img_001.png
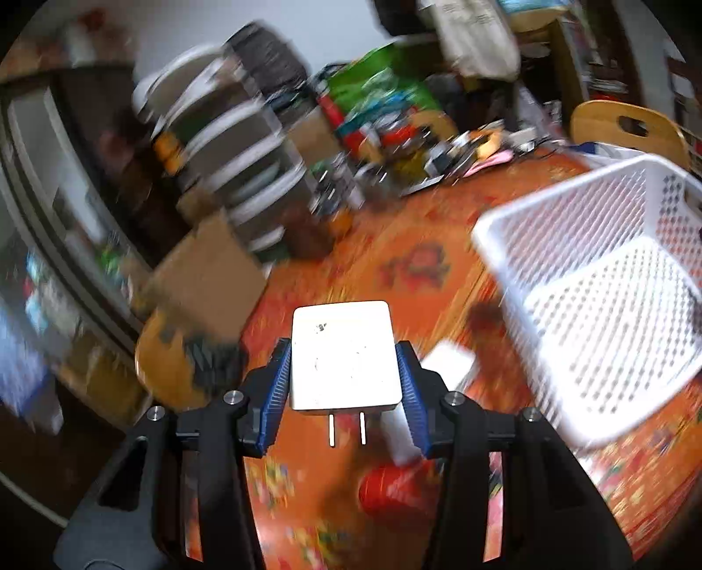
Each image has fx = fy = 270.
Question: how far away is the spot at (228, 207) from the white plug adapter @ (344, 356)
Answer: roughly 25.6 in

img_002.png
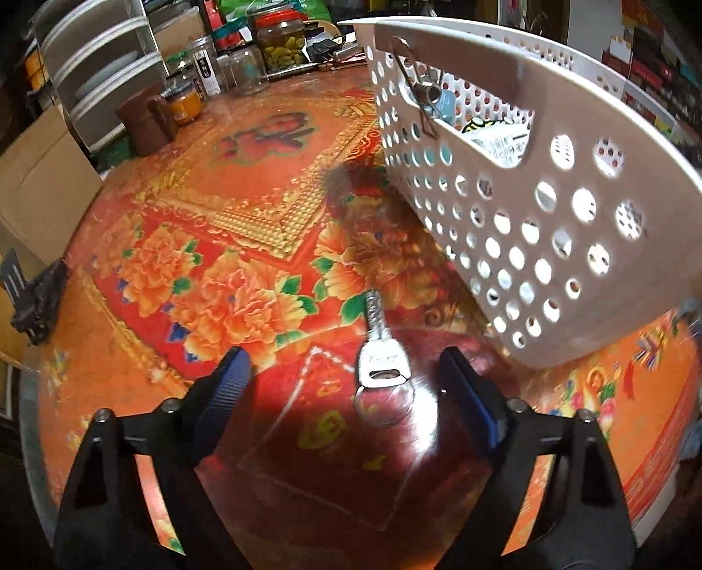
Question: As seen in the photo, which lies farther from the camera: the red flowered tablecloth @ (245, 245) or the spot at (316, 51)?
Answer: the spot at (316, 51)

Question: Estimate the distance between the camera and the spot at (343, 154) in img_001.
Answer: roughly 24.7 in

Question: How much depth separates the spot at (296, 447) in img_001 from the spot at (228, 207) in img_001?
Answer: roughly 14.2 in

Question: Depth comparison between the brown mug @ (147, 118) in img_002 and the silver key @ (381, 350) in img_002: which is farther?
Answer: the brown mug

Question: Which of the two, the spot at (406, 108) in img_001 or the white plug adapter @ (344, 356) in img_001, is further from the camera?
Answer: the spot at (406, 108) in img_001

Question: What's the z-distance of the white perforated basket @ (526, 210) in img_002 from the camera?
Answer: roughly 2.7 in

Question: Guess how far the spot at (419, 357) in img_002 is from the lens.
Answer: roughly 5.2 in

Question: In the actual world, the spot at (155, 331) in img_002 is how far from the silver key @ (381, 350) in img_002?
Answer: roughly 6.2 in

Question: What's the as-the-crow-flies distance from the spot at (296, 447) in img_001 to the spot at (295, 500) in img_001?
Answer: roughly 2.9 in

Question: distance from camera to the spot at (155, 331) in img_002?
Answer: roughly 6.2 in

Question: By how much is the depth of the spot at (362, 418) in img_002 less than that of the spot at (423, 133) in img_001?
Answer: 20.0 in

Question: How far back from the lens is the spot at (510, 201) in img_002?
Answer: roughly 2.9 in

